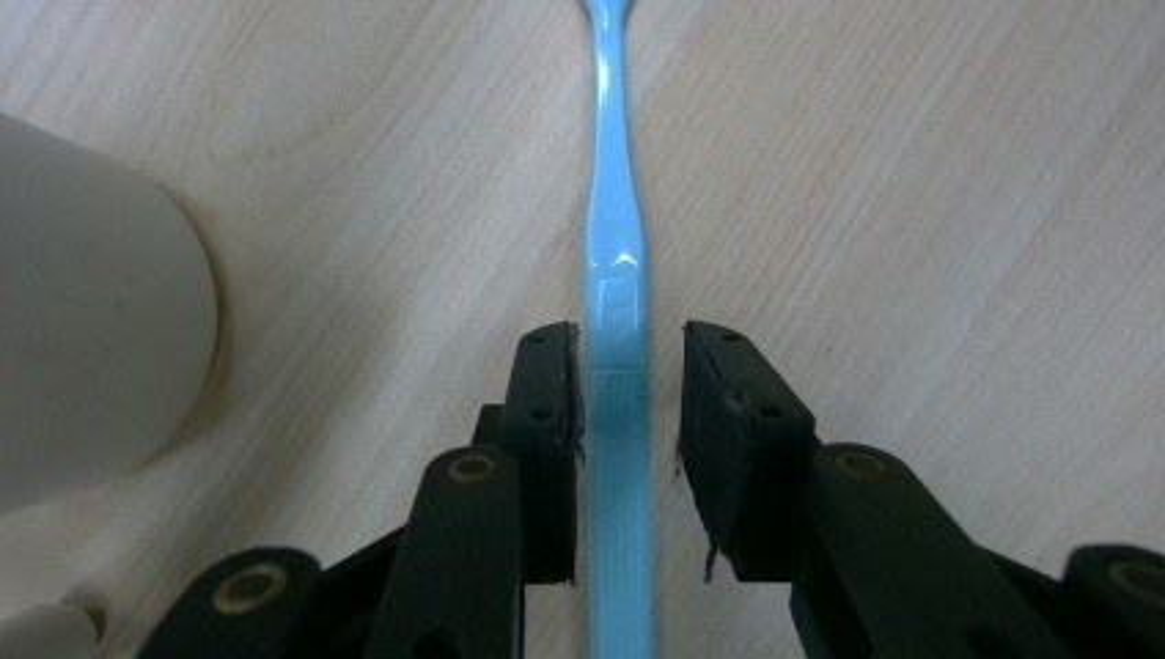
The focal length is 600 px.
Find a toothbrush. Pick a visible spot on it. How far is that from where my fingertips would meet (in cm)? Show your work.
Where the fingertips would meet: pixel (636, 363), depth: about 11.2 cm
Toothbrush: pixel (619, 580), depth: about 11.6 cm
Ahead = object depth - fingertip depth = 11.6 - 11.2 = 0.4 cm
Right of the fingertips: about -0.3 cm
Down from the fingertips: about 4.3 cm
Total distance = sqrt(ahead^2 + right^2 + down^2) = sqrt(0.4^2 + (-0.3)^2 + 4.3^2) = 4.3 cm
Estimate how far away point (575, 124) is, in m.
0.121
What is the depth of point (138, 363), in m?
0.099
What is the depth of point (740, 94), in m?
0.120
